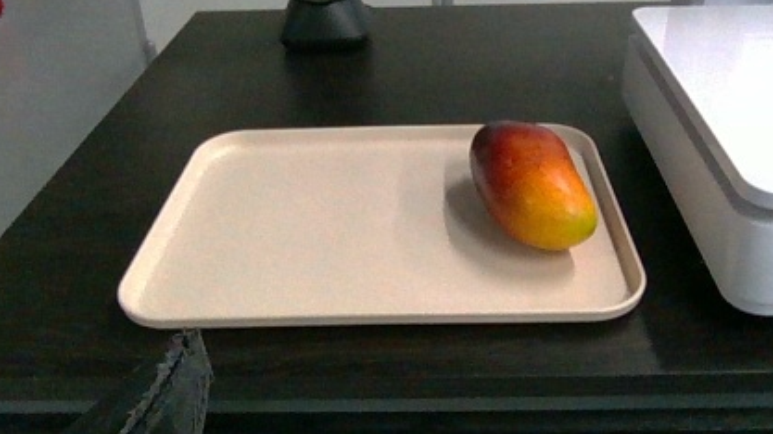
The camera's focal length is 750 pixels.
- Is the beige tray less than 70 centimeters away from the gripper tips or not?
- Yes
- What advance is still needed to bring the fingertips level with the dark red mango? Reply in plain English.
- About 30.1 centimeters along the axis.
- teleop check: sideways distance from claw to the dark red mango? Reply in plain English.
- Just about 4.8 centimeters to the right.
